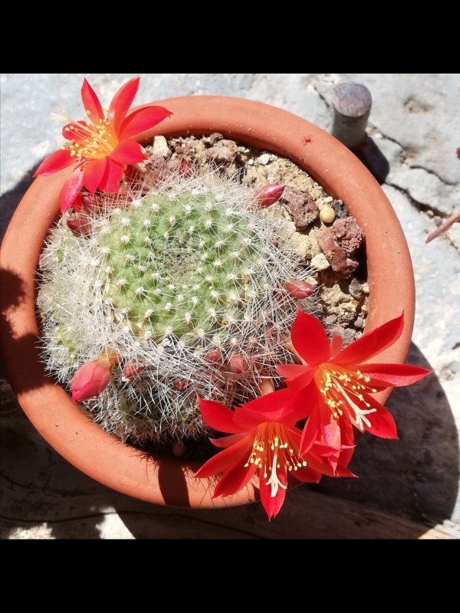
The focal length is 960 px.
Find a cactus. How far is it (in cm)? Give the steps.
Location: (169, 301)
Edge pixels: (64, 384), (280, 216)
Size in pixels = √((280 - 64)² + (384 - 216)²) = 274 px
True size ≈ 7.6 cm
Depth = focal length · true size / size in pixels = 960 · 7.6 / 274 = 26.6 cm
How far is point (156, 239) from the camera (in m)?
0.261
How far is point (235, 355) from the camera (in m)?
0.262
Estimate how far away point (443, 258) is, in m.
0.371
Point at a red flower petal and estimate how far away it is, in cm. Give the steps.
Location: (393, 374)
Edge pixels: (361, 372), (432, 372)
Size in pixels = 432 - 361 = 71 px
True size ≈ 1.8 cm
Depth = focal length · true size / size in pixels = 960 · 1.8 / 71 = 24.3 cm
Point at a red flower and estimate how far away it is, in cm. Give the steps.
Location: (264, 449)
Edge pixels: (202, 415), (352, 475)
Size in pixels = √((352 - 202)² + (475 - 415)²) = 162 px
True size ≈ 4.2 cm
Depth = focal length · true size / size in pixels = 960 · 4.2 / 162 = 24.9 cm
